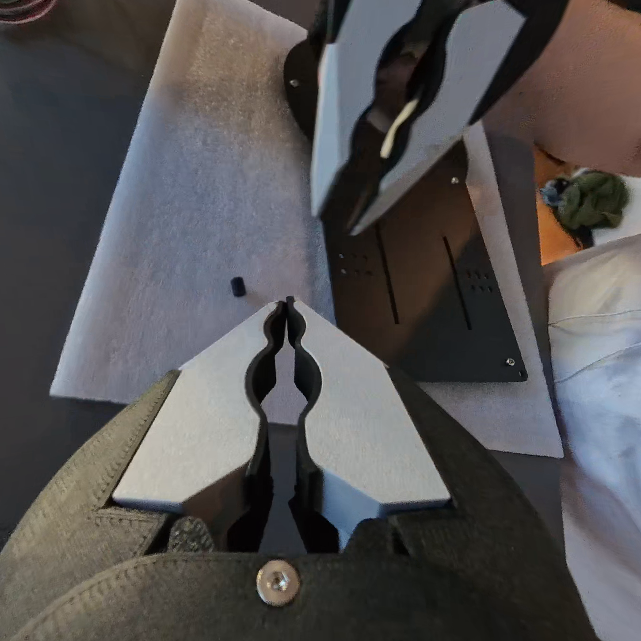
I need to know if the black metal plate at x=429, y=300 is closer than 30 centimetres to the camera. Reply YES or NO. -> YES.
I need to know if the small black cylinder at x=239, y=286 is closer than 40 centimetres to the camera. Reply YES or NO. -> YES.
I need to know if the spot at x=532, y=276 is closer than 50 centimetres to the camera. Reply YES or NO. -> YES.
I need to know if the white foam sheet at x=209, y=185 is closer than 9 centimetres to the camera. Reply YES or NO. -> NO.
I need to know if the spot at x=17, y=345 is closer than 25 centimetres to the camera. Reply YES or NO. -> YES.
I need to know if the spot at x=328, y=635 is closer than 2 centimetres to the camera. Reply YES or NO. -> NO.
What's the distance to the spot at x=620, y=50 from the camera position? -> 26.6 centimetres.
